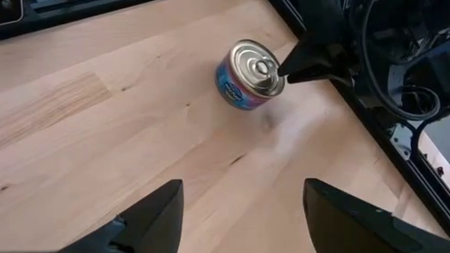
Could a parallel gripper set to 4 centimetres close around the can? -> no
